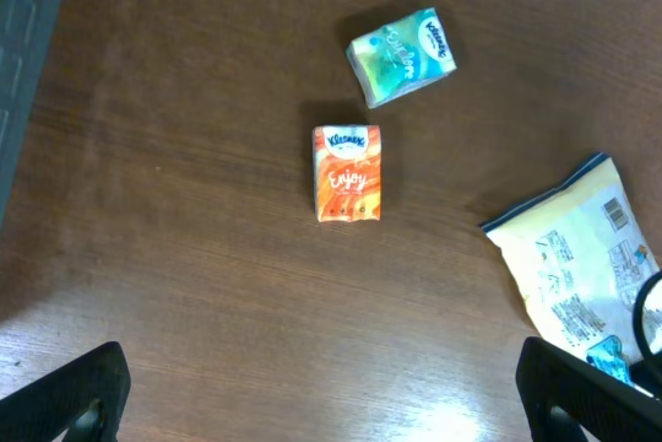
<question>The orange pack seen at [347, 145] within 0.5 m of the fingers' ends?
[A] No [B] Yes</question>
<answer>B</answer>
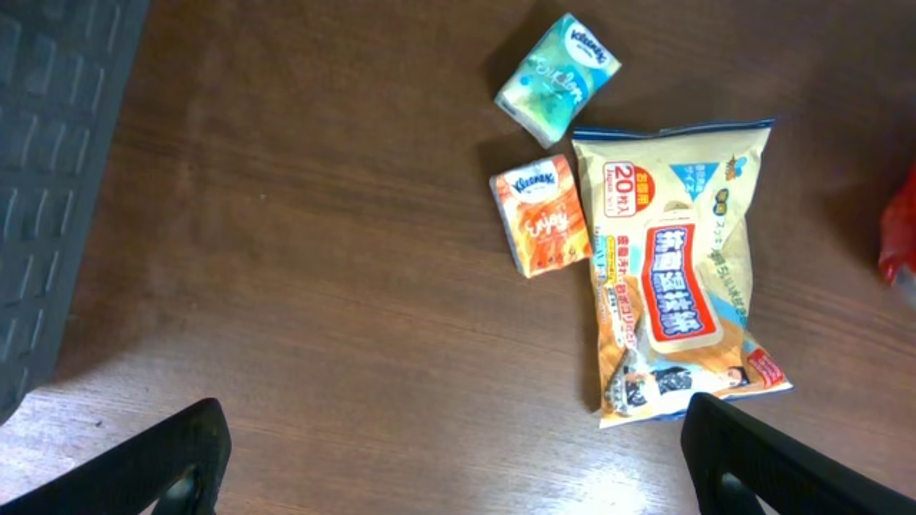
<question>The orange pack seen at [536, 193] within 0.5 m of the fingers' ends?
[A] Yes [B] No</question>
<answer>A</answer>
